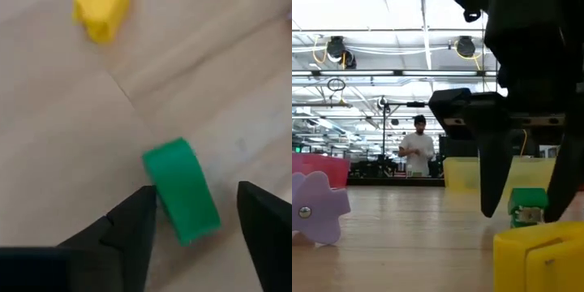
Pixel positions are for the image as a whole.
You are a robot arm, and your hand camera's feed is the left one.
**What's the tiny green block at (182, 191)'s width in cm?**
The true width of the tiny green block at (182, 191) is 1.8 cm.

**The tiny green block at (182, 191) — how long is it in cm?**
Measured along its longest side, the tiny green block at (182, 191) is about 3.7 cm.

